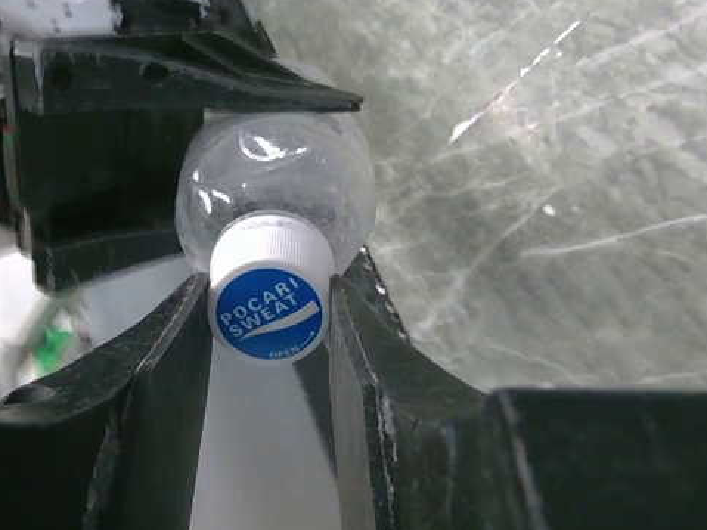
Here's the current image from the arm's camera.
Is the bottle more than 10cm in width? No
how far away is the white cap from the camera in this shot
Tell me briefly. The camera sees the white cap at a depth of 13.7cm.
